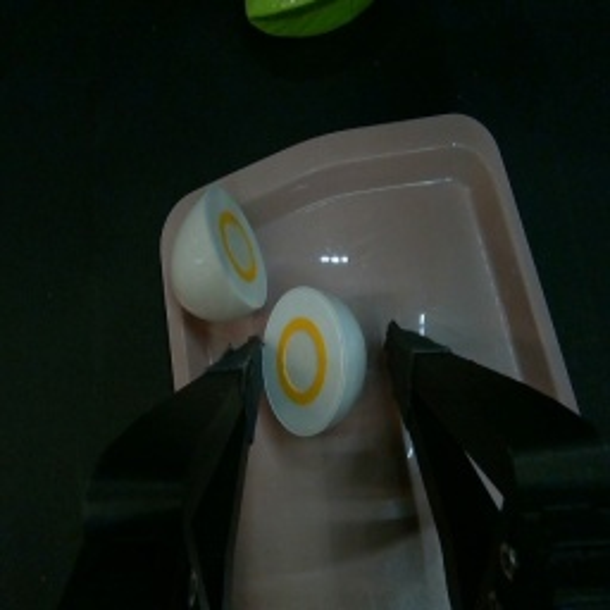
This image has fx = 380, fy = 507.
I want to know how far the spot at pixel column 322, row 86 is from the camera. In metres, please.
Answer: 0.18
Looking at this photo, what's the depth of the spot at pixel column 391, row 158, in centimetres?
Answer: 16
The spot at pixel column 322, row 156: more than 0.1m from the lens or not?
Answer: Yes.
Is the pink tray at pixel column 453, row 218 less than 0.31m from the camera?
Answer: Yes.
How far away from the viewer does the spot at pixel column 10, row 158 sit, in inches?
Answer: 7
